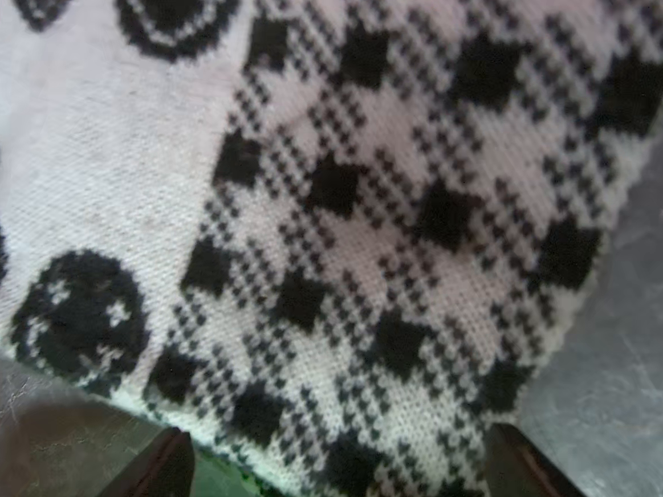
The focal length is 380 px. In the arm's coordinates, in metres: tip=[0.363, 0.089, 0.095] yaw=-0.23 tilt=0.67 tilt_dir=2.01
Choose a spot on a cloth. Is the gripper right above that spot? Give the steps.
Cloth: pixel (322, 134)
Spot straight below the gripper: (395, 391)
Offset right in the image ≈ -0.026 m
Offset up in the image ≈ 0.088 m
Image right, in the arm's axes = (cos(yaw), sin(yaw)) = (cos(-0.23), sin(-0.23)) = (0.974, -0.228)
Image up, in the arm's axes = (-sin(yaw), cos(yaw)) = (0.228, 0.974)
Move = offset right × image right + offset up × image up = -0.026 × (0.974, -0.228) + 0.088 × (0.228, 0.974) = (-0.005, 0.092) m
Target = tip + move = (0.363, 0.089) + (-0.005, 0.092) = (0.358, 0.181) m
Length of the move = √((-0.005)² + 0.092²) = 0.092 m
Lined up (within 0.02 m)? 0.092 ≥ 0.02, so no
